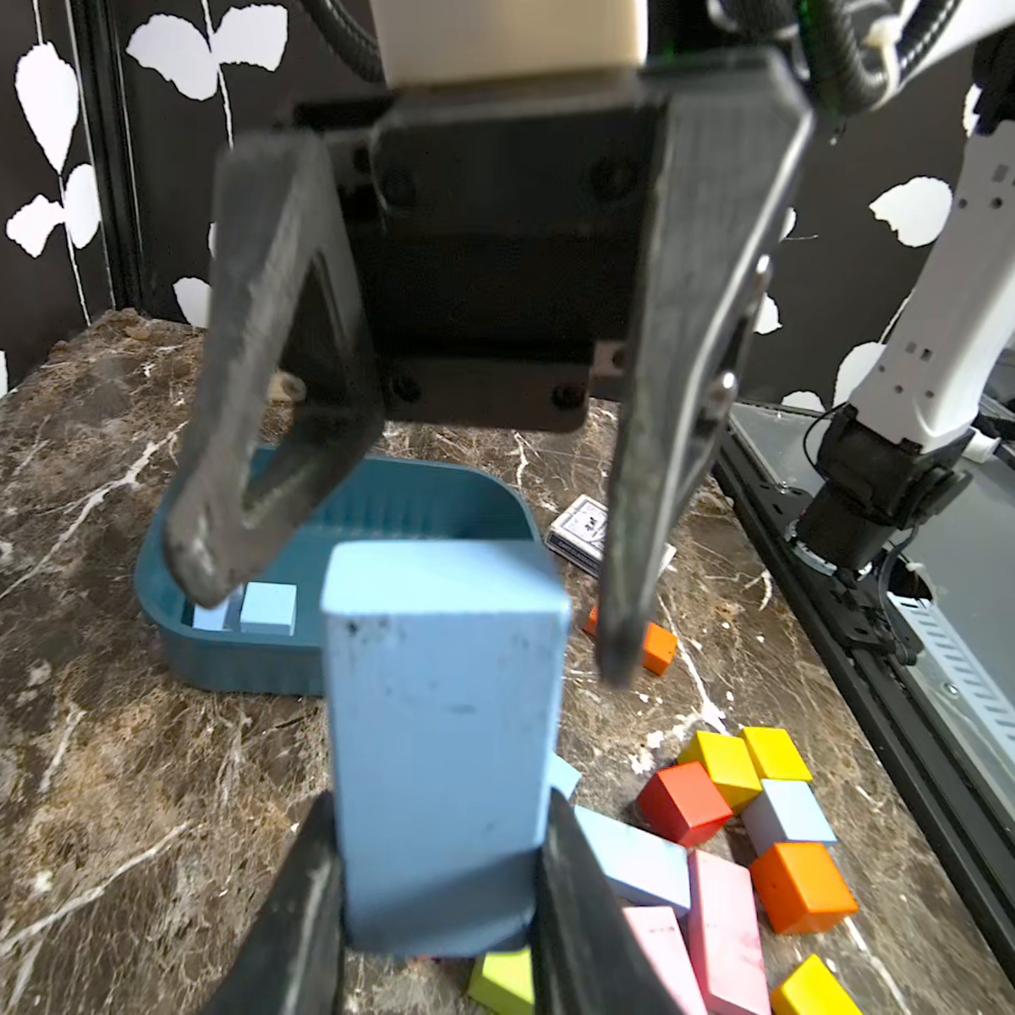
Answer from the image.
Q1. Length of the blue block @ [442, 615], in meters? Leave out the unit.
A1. 0.058

